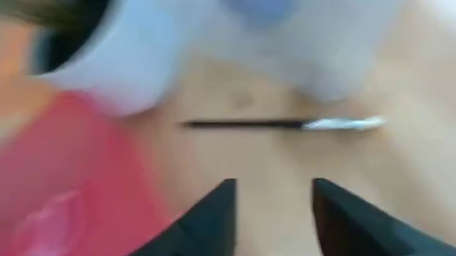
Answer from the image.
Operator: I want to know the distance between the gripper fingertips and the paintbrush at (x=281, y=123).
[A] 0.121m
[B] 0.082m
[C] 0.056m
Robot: [A]
